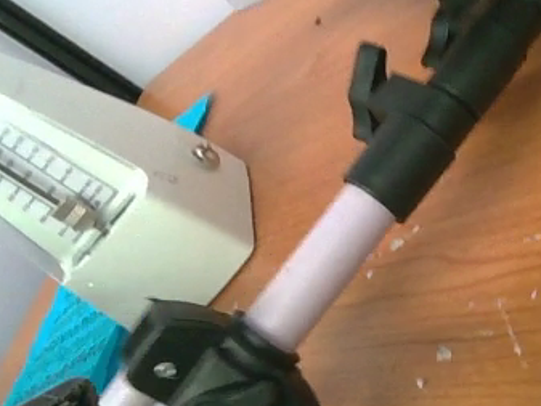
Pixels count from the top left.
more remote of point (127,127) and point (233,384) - point (127,127)
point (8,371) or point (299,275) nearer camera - point (299,275)
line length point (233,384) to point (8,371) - 51.1 cm
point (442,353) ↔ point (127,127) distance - 22.7 cm
